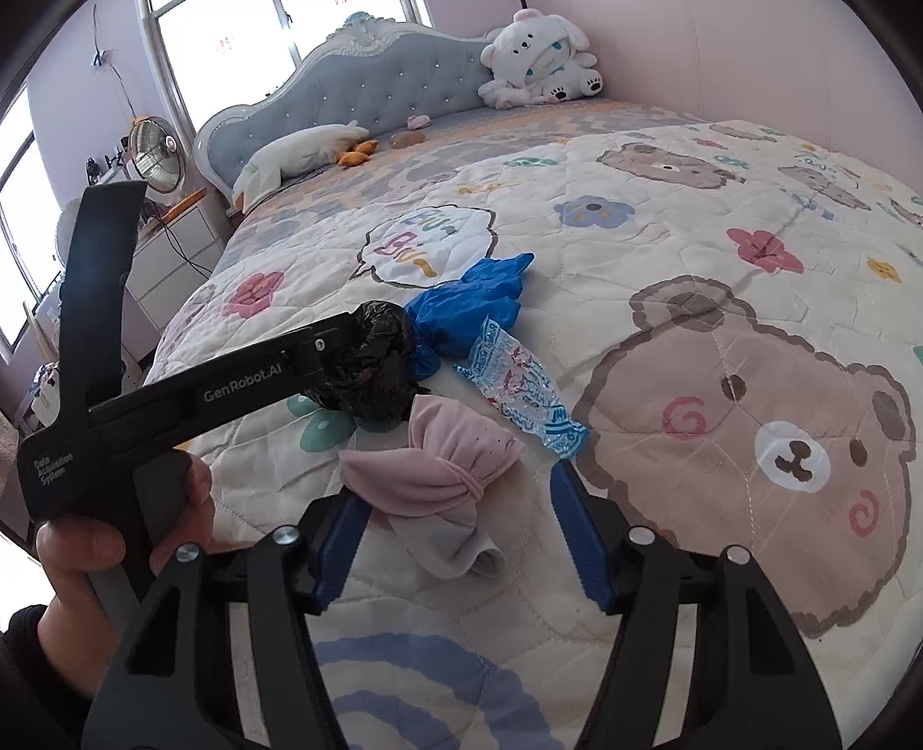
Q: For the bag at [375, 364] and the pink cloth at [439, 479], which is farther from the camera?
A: It would be the bag.
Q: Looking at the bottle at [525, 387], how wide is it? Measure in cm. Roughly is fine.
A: About 3 centimetres, judging by the image.
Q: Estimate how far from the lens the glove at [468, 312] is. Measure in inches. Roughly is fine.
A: Looks like 8 inches.
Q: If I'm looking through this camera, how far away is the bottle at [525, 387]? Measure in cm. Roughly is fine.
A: 16 centimetres, roughly.
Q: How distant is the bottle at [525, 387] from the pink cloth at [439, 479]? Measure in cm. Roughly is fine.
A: 7 centimetres
